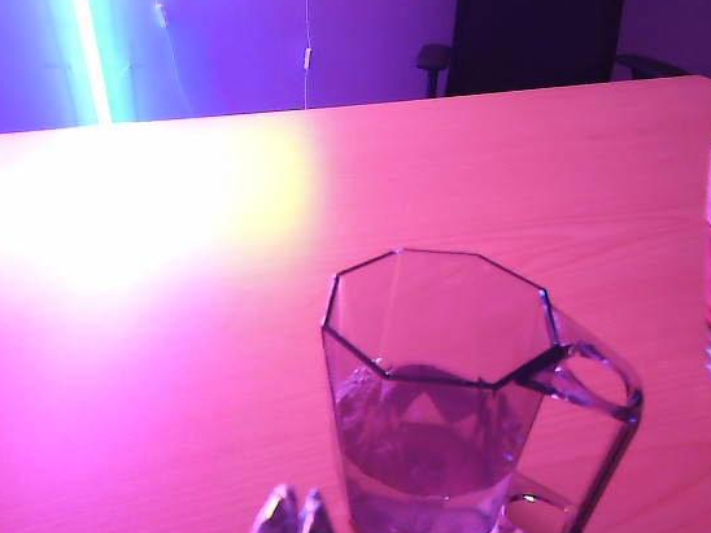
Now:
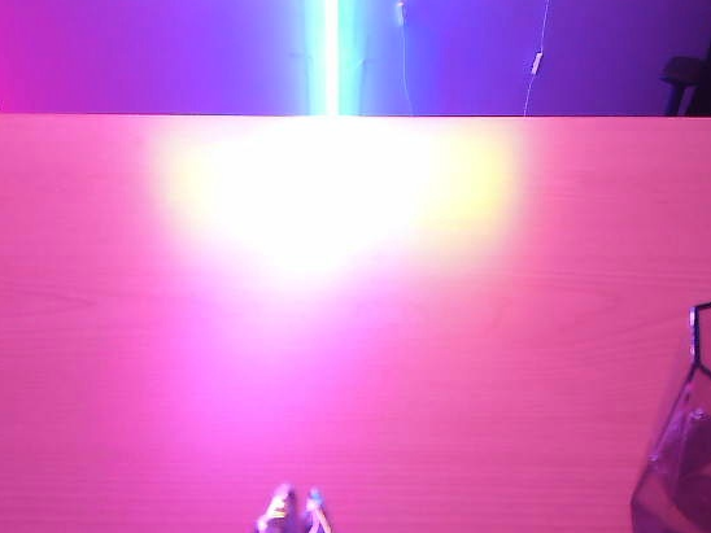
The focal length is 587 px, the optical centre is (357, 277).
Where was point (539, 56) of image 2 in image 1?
[308, 51]
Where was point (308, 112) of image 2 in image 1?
[77, 123]
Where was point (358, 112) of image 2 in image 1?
[135, 118]
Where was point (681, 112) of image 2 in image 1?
[440, 93]
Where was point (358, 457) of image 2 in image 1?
[79, 485]
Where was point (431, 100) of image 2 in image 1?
[211, 101]
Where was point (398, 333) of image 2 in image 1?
[132, 347]
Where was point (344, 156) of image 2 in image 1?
[82, 169]
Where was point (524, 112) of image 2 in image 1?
[304, 105]
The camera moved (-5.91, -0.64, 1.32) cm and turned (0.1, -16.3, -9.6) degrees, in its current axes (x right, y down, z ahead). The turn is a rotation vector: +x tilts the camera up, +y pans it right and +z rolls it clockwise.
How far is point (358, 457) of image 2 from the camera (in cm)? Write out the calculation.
Match in image 1: (79, 485)
Lens distortion: small
Corrected for the turn = (79, 485) rotated by (-0.1, 16.3, 9.6) degrees = (236, 435)
Parallax in x = 236 - 358 = -122 px
Pixels from centre = 236 - 357 = -121 px
Depth = (focal length * move right - pixels from centre * move ahead) / parallax = (587 * (-5.91) - (-121) * 1.32) / (-122) = (-3469.17 - (-159.72)) / (-122) = -3309.45 / (-122) = 27.1 cm
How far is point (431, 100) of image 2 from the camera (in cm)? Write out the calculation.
Match in image 1: (211, 101)
Lens distortion: small
Corrected for the turn = (211, 101) rotated by (-0.1, 16.3, 9.6) degrees = (411, 98)
Parallax in x = 411 - 431 = -20 px
Pixels from centre = 411 - 357 = 54 px
Depth = (focal length * move right - pixels from centre * move ahead) / parallax = (587 * (-5.91) - 54 * 1.32) / (-20) = (-3469.17 - 71.28) / (-20) = -3540.45 / (-20) = 177.0 cm
